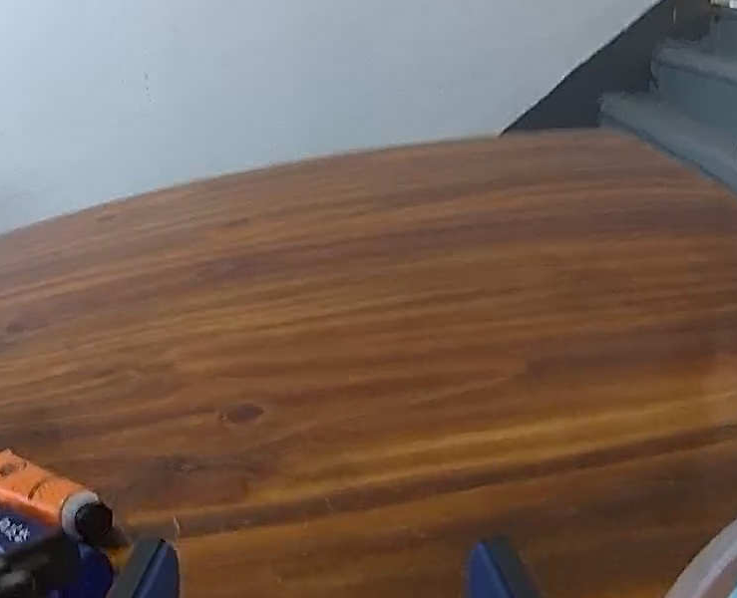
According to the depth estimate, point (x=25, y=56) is 171 centimetres from the camera.
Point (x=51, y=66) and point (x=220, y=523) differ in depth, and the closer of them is point (x=220, y=523).
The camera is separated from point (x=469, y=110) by 190 centimetres.
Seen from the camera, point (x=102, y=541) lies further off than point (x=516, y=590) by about 14 centimetres.
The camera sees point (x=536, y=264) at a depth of 41 centimetres.
